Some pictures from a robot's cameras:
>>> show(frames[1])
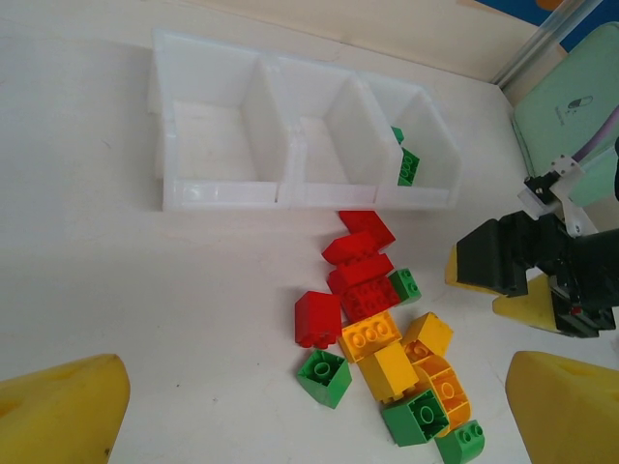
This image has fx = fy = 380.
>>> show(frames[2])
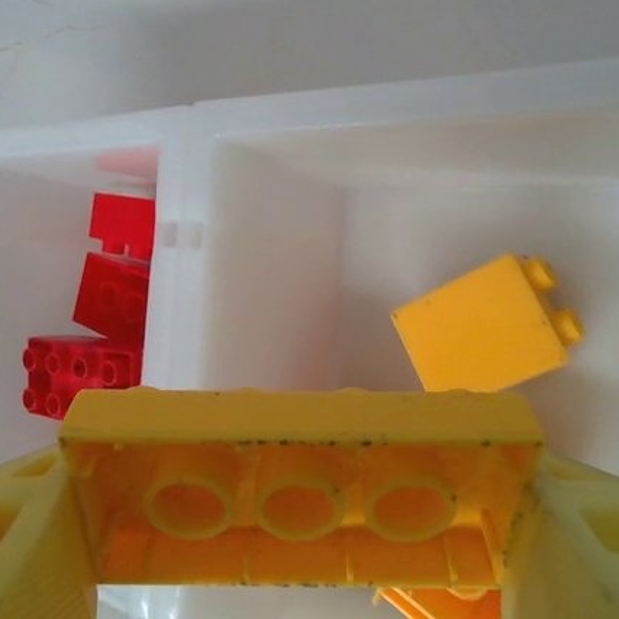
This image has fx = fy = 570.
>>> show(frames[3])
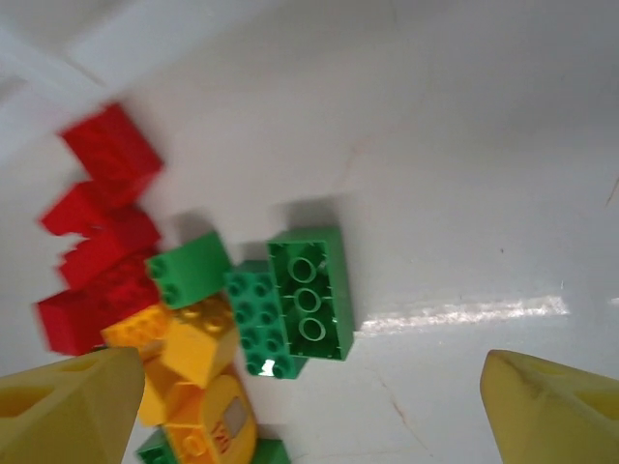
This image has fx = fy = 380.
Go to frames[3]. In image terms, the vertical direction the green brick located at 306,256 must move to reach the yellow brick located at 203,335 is down.
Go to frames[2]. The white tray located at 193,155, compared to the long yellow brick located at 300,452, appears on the left side in the image.
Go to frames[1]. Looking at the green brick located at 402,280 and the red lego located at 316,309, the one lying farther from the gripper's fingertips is the green brick.
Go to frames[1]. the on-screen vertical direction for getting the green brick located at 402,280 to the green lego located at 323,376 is down
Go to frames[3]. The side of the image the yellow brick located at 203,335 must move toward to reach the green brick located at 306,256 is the right.
